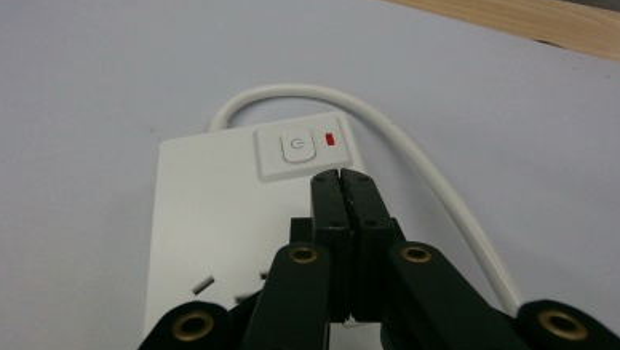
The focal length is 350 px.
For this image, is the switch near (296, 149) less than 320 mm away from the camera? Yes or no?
yes

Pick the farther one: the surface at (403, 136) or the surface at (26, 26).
the surface at (26, 26)

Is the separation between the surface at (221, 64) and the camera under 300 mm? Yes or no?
yes

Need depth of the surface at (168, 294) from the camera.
114 mm

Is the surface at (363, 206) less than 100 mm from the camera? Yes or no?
yes

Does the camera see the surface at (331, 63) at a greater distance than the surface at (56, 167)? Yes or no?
yes

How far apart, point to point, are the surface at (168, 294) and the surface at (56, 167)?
115 mm

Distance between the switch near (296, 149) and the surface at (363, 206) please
66 mm

